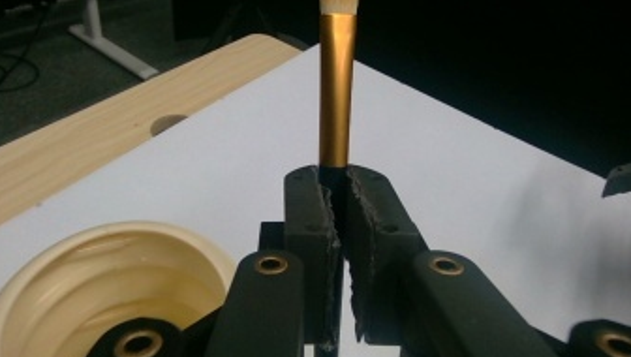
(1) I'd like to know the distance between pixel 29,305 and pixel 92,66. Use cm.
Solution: 166 centimetres
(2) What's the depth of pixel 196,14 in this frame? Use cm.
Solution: 148 centimetres
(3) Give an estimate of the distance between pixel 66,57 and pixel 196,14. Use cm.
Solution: 56 centimetres
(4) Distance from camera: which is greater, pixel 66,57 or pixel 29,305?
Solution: pixel 66,57
